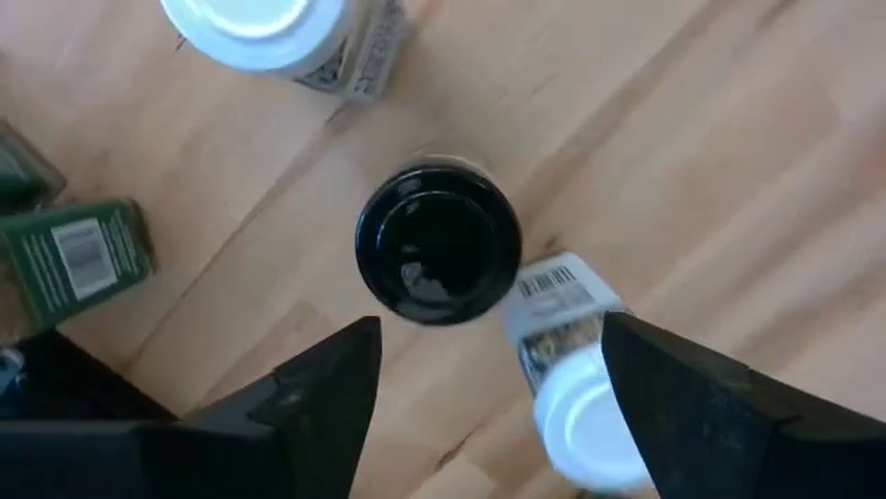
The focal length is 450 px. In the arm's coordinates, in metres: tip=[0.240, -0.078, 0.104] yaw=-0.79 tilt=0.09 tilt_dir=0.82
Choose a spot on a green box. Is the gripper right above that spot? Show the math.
Green box: pixel (76, 257)
Where the gripper would land: (483, 309)
Error right in the image ≈ -0.164 m
Error up in the image ≈ -0.002 m
Image right, in the arm's axes = (cos(yaw), sin(yaw)) = (cos(-0.79), sin(-0.79)) = (0.704, -0.710)
Image up, in the arm's axes = (-sin(yaw), cos(yaw)) = (0.710, 0.704)
Move = error right · image right + error up · image up = -0.164 · (0.704, -0.710) + (-0.002) · (0.710, 0.704) = (-0.117, 0.115) m
Target = tip + move = (0.240, -0.078) + (-0.117, 0.115) = (0.123, 0.037) m
Distance to move = √((-0.117)² + 0.115²) = 0.164 m
Lined up (within 0.02 m)? 0.164 ≥ 0.02, so no
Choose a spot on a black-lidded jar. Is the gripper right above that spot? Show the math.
Black-lidded jar: pixel (439, 246)
Where the gripper would land: (483, 309)
Error right in the image ≈ -0.011 m
Error up in the image ≈ 0.018 m
Image right, in the arm's axes = (cos(yaw), sin(yaw)) = (cos(-0.79), sin(-0.79)) = (0.704, -0.710)
Image up, in the arm's axes = (-sin(yaw), cos(yaw)) = (0.710, 0.704)
Move = error right · image right + error up · image up = -0.011 · (0.704, -0.710) + 0.018 · (0.710, 0.704) = (0.005, 0.020) m
Target = tip + move = (0.240, -0.078) + (0.005, 0.020) = (0.245, -0.058) m
Distance to move = √(0.005² + 0.020²) = 0.021 m
Lined up (within 0.02 m)? 0.021 ≥ 0.02, so no
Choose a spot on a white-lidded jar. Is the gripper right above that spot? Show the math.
White-lidded jar: pixel (589, 404)
Where the gripper would land: (483, 309)
Error right in the image ≈ 0.031 m
Error up in the image ≈ -0.027 m
Image right, in the arm's axes = (cos(yaw), sin(yaw)) = (cos(-0.79), sin(-0.79)) = (0.704, -0.710)
Image up, in the arm's axes = (-sin(yaw), cos(yaw)) = (0.710, 0.704)
Move = error right · image right + error up · image up = 0.031 · (0.704, -0.710) + (-0.027) · (0.710, 0.704) = (0.003, -0.041) m
Target = tip + move = (0.240, -0.078) + (0.003, -0.041) = (0.243, -0.119) m
Distance to move = √(0.003² + (-0.041)²) = 0.041 m
Lined up (within 0.02 m)? 0.041 ≥ 0.02, so no
